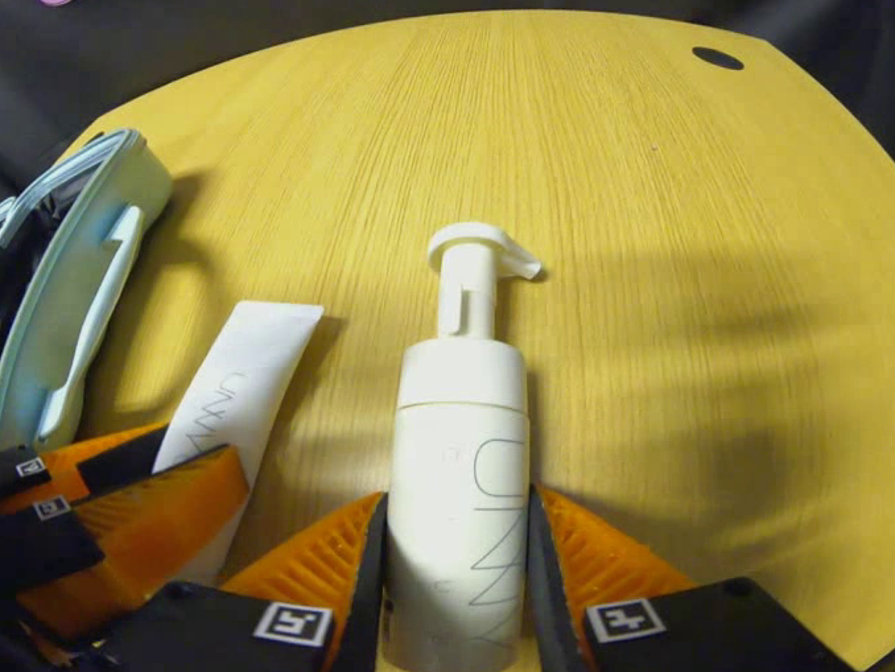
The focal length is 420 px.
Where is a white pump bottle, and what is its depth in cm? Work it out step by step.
Position in the image: (462, 424)
Endpoints: (394, 447), (527, 454)
Apparent span = sqrt((527 - 394)^2 + (454 - 447)^2) = 133 px
Physical span: about 4.3 cm
Distance from the camera = focal length * physical span / apparent span = 420 * 4.3 / 133 = 13.6 cm
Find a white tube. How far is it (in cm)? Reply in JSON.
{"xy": [227, 408], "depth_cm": 15.2}
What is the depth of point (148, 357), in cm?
20.1
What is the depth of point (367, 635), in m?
0.067
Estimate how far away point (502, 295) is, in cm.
18.7
